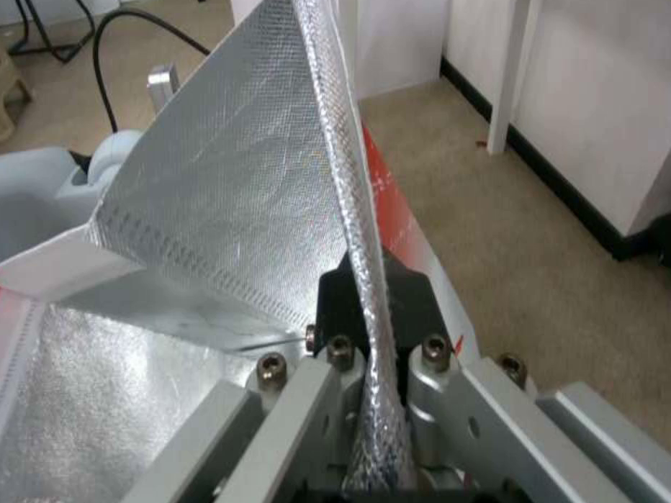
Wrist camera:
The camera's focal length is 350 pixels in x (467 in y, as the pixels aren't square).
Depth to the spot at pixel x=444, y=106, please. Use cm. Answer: 135.8cm.
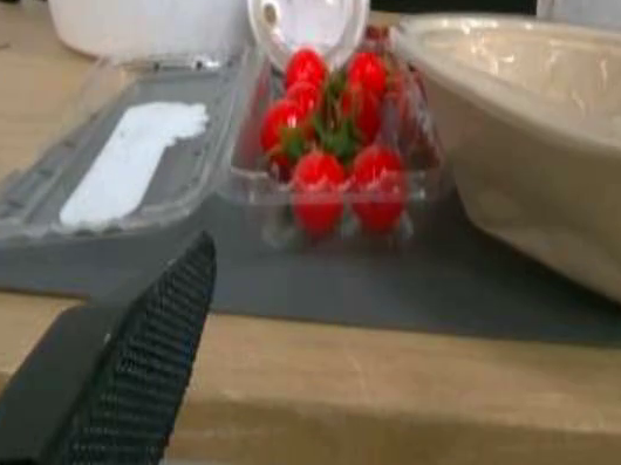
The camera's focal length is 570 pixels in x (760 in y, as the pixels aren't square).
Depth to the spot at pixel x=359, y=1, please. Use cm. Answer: 40.9cm.
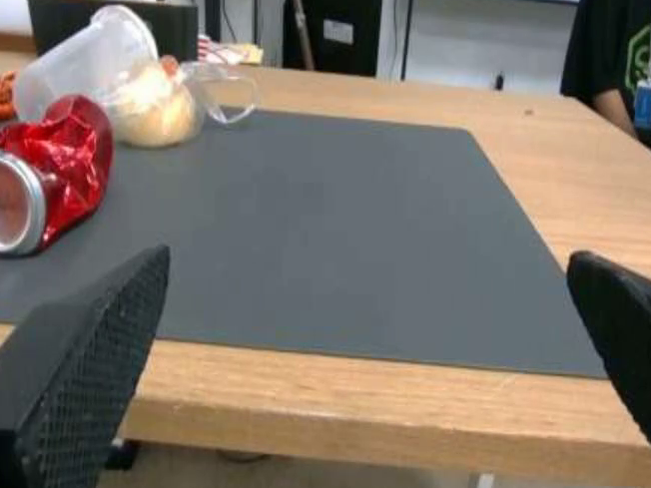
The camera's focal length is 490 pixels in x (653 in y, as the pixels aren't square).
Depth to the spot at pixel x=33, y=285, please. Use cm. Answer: 29.1cm.
